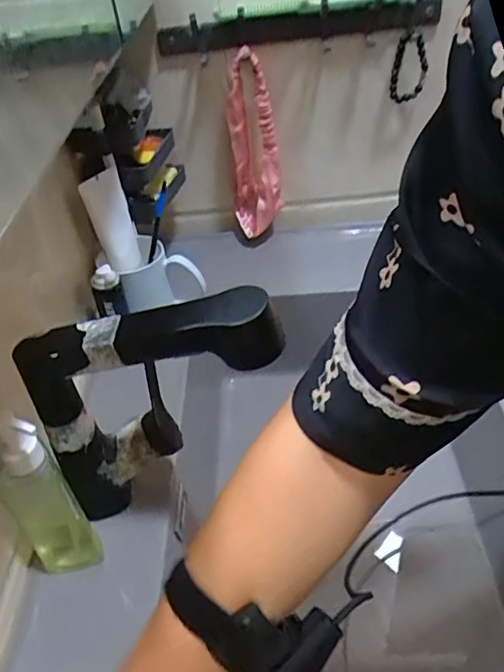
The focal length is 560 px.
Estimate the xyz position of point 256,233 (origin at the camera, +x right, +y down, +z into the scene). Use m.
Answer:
(0.007, -0.145, 0.799)

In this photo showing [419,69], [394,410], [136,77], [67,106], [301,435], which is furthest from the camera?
[67,106]

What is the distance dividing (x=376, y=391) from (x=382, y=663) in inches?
15.05

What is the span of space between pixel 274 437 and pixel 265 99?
1.621 ft

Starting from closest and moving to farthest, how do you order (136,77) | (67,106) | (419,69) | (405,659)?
(405,659) < (136,77) < (419,69) < (67,106)

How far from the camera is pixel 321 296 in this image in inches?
28.48

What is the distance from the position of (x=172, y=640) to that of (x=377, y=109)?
2.140 ft

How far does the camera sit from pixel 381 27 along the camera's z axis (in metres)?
0.644

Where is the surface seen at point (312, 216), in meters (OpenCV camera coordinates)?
(0.085, -0.167, 0.794)

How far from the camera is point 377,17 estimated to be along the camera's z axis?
0.633 m

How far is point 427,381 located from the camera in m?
0.274

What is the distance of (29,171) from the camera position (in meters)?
0.857

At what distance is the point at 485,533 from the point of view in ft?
1.931

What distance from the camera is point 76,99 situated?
77.8 cm

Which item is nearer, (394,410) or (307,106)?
(394,410)

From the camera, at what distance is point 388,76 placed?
0.696m

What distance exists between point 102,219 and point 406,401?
46.7 centimetres

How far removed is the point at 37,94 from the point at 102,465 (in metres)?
0.497

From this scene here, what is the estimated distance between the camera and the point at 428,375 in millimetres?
273

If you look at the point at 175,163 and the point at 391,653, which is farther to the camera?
the point at 175,163

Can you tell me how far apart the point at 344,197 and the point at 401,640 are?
1.805 ft

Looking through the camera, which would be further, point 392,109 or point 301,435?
point 392,109

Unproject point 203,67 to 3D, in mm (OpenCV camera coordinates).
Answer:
(-56, -305, 646)
